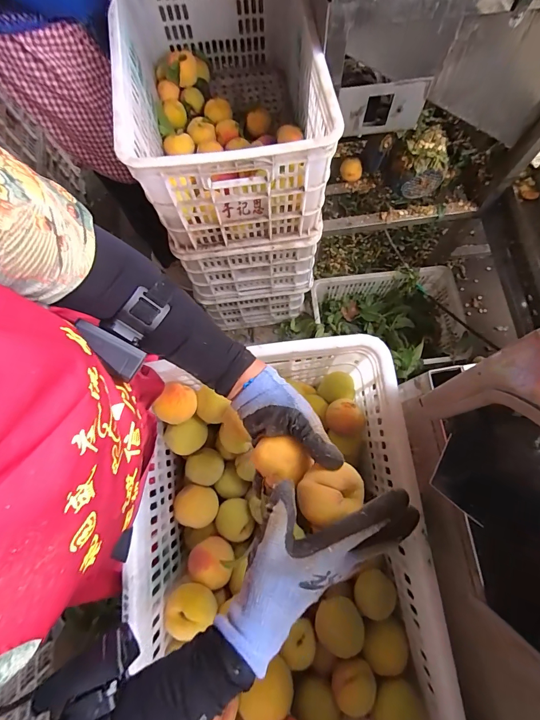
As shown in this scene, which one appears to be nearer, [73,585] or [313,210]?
[73,585]

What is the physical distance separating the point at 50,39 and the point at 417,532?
3.138 feet

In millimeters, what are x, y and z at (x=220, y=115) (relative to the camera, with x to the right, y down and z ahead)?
(-112, -571, 808)

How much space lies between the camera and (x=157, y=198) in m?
0.623

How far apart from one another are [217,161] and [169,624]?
2.120 feet

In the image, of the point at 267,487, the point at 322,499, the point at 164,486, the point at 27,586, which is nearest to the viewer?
the point at 27,586

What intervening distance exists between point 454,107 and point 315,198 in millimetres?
421

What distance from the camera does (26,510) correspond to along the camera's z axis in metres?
0.213

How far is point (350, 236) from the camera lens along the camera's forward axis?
62.65 inches

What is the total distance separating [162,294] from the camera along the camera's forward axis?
1.171ft

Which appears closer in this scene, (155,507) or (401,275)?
(155,507)

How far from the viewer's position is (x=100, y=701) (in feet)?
0.911

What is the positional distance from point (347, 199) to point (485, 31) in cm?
106.1

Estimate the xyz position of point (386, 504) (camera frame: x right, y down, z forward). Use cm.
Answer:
(10.6, 12.9, 31.3)

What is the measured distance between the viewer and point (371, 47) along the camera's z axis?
23.76 inches

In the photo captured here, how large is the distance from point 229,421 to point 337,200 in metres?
1.450

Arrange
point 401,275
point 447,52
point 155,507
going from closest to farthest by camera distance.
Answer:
point 155,507
point 447,52
point 401,275

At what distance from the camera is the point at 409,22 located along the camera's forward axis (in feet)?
1.777

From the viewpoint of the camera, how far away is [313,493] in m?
0.338

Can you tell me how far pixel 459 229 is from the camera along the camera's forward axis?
1.542 metres

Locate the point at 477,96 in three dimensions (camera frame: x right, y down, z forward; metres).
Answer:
(0.460, -0.584, 0.728)

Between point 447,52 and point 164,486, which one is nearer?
point 164,486

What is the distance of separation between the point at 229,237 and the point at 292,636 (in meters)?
0.725
